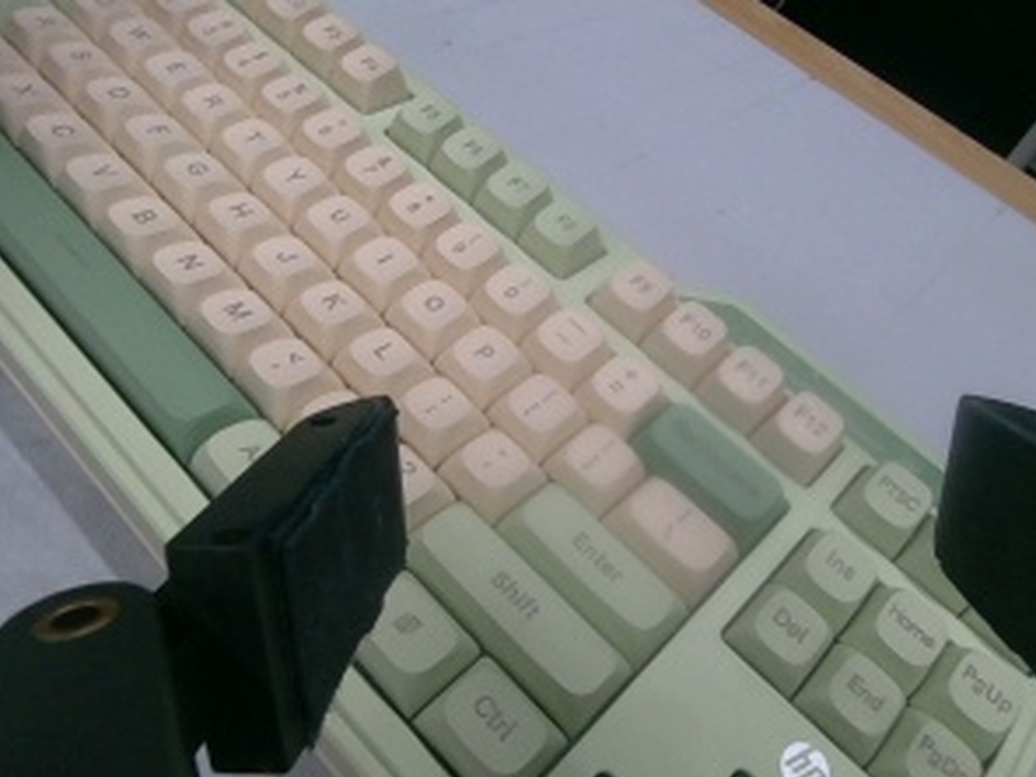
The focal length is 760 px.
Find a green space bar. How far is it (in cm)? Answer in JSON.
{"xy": [162, 372], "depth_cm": 15.9}
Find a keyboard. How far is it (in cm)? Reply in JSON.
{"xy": [232, 236], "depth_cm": 18.6}
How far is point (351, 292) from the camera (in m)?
0.184
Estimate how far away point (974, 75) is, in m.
1.480
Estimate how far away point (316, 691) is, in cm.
7.4
